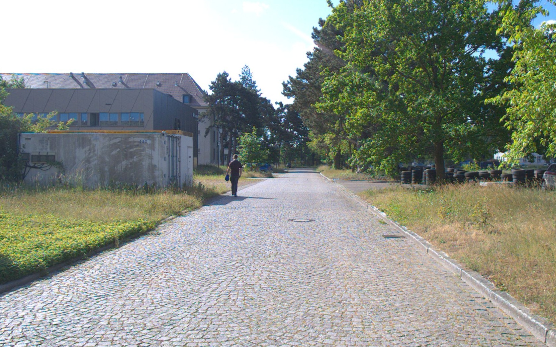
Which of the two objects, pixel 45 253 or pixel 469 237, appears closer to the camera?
pixel 45 253

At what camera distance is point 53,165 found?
22.0 metres

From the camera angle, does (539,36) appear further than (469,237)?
No

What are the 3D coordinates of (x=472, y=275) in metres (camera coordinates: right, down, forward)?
(2.62, 1.31, 7.15)

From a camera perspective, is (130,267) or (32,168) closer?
(130,267)

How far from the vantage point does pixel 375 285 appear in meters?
6.86

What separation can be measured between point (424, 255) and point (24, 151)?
708 inches

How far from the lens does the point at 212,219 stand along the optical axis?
14708 mm

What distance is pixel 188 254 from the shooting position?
9.26m

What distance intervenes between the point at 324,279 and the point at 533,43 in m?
4.91

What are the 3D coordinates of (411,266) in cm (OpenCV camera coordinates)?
(205, 136, 822)

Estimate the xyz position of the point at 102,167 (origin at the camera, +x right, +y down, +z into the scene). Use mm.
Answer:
(-7077, -236, 21909)

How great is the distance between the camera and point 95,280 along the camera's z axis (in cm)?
732

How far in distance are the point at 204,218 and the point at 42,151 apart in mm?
10393

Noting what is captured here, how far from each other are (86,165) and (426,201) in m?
13.7

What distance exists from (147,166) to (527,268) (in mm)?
17264

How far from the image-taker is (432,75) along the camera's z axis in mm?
24010

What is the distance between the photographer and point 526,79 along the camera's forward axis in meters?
8.72

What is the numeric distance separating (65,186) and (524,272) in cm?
1746

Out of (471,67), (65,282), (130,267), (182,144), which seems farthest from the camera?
(182,144)

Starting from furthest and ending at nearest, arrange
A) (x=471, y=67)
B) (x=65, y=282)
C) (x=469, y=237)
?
1. (x=471, y=67)
2. (x=469, y=237)
3. (x=65, y=282)

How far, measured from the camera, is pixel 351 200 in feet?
74.1

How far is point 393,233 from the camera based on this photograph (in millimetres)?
12267
